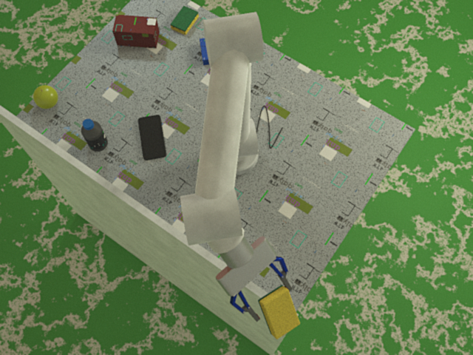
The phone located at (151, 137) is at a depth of 5.4 ft.
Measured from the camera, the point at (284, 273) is 4.0 ft away.
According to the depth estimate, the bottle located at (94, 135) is 5.1 ft from the camera.
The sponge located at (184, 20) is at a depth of 5.9 ft.
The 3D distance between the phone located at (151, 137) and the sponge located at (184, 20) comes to 1.4 ft.
